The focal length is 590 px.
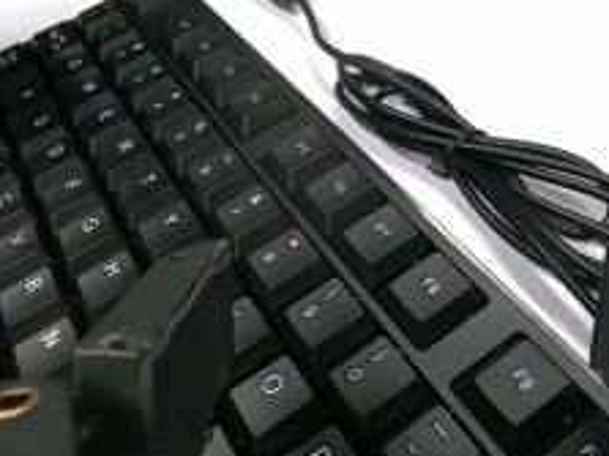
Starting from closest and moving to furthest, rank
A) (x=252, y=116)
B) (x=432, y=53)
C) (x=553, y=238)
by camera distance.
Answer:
1. (x=553, y=238)
2. (x=252, y=116)
3. (x=432, y=53)

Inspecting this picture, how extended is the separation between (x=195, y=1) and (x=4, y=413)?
20.2 cm

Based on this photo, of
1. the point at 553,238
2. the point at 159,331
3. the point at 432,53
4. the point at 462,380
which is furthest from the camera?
the point at 432,53

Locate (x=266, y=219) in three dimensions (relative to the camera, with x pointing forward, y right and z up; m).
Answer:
(0.151, -0.009, 0.002)

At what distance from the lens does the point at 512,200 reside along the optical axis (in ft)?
0.497

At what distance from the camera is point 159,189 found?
16.7 centimetres

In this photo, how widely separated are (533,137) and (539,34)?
0.173ft

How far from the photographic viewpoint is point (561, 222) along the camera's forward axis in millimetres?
149

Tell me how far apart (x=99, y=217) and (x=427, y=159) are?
0.315ft

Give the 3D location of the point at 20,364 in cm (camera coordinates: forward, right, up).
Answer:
(14.3, -6.6, -3.2)

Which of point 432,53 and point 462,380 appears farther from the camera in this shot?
point 432,53

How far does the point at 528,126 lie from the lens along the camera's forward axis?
179mm

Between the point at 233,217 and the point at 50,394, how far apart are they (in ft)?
0.298

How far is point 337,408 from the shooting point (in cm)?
12.0

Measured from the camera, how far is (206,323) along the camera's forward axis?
8.3 cm

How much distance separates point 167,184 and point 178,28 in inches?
3.05

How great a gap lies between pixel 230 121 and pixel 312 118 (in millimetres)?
26

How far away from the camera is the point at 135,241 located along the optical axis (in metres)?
0.162

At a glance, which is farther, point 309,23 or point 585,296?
point 309,23

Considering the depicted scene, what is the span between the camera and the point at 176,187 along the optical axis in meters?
0.174

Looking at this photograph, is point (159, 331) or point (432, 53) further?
point (432, 53)

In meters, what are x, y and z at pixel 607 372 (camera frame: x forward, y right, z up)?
(0.103, 0.055, -0.026)

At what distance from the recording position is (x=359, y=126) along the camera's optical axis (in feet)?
0.642
